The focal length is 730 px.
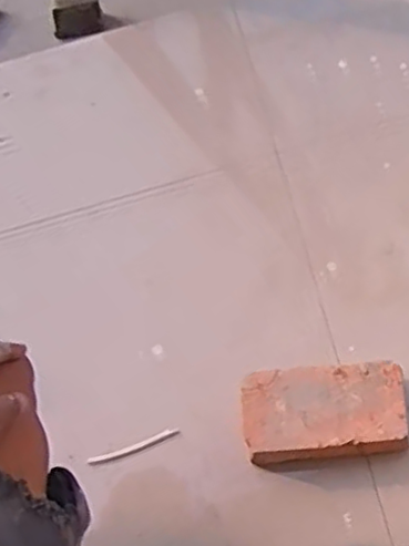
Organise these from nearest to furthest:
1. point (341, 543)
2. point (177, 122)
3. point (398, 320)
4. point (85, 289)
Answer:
1. point (341, 543)
2. point (398, 320)
3. point (85, 289)
4. point (177, 122)

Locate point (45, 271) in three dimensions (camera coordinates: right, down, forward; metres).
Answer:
(-0.203, 0.005, 1.020)

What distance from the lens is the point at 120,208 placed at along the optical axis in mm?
1057

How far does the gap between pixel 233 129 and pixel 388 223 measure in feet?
0.899

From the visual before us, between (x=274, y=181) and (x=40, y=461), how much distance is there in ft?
1.805

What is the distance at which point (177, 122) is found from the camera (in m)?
1.124

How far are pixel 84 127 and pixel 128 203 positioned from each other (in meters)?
0.144

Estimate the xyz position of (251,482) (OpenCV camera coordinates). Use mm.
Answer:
(53, 247, 839)

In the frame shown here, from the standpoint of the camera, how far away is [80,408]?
923mm

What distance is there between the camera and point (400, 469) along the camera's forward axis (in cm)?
79.9

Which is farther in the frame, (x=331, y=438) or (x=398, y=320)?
(x=398, y=320)

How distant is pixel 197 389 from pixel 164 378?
0.047 meters

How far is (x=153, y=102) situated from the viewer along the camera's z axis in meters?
1.152

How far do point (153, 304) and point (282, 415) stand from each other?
10.08 inches

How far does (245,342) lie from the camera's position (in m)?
0.938

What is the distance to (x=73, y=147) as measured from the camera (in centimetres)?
111.6

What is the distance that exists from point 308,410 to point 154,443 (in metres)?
0.202

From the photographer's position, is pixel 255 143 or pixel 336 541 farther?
pixel 255 143

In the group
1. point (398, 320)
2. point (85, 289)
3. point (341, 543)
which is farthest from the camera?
point (85, 289)

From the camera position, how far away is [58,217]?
1.064 meters

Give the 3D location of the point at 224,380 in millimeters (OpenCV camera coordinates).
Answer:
(25, 136, 918)

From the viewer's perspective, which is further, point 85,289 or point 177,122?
point 177,122

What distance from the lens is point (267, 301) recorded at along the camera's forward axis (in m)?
0.963
